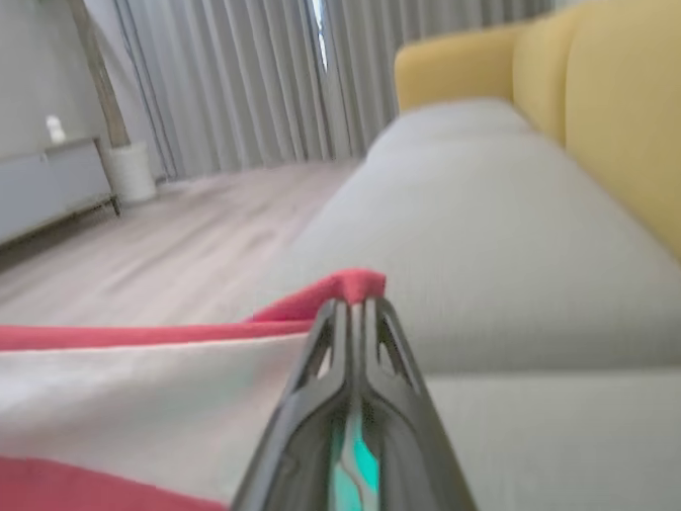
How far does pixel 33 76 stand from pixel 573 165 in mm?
3101

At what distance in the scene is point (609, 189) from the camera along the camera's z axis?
94.2 centimetres

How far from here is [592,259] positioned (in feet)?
1.870

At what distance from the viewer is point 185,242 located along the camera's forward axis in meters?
2.290

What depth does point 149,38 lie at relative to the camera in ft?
12.259

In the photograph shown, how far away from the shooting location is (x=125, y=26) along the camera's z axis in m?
3.739

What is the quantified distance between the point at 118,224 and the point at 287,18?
1.820 metres

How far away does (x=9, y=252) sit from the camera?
2.672m

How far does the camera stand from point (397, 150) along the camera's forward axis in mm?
1515

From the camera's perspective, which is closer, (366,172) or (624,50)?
(624,50)

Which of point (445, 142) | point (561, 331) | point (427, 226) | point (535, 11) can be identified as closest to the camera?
point (561, 331)

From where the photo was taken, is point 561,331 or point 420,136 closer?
point 561,331

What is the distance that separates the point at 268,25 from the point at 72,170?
1.696 meters

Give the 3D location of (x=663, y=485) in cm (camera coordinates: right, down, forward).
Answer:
(16.7, 11.9, 24.6)

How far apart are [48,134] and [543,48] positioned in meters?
2.768

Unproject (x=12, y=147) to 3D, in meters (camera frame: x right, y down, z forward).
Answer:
(-1.798, -0.594, 2.760)

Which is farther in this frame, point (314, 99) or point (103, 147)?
point (314, 99)

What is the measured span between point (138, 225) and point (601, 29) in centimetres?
243.3

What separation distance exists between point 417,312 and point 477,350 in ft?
0.250

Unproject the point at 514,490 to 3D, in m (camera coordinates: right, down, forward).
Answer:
(0.093, 0.125, 0.258)

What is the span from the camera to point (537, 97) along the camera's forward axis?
5.500 ft

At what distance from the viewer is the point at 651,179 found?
2.376 feet

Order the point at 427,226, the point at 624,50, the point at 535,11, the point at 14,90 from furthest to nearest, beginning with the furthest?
the point at 535,11 → the point at 14,90 → the point at 624,50 → the point at 427,226
